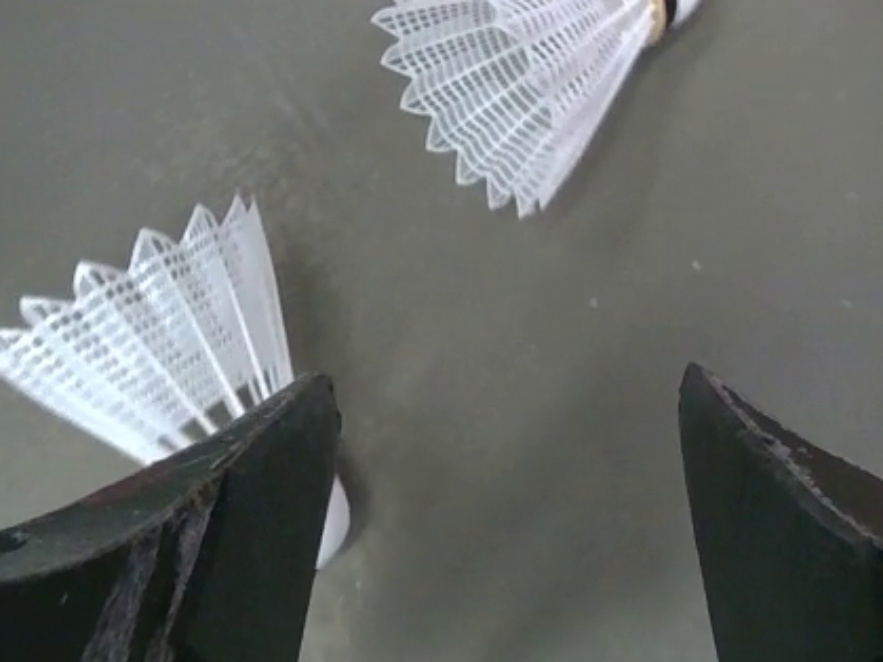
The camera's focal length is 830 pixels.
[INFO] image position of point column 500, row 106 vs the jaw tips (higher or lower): Higher.
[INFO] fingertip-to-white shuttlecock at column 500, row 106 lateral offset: Left: 4 millimetres.
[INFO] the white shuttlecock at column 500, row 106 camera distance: 218 millimetres.
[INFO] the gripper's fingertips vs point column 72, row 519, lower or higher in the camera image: Higher.
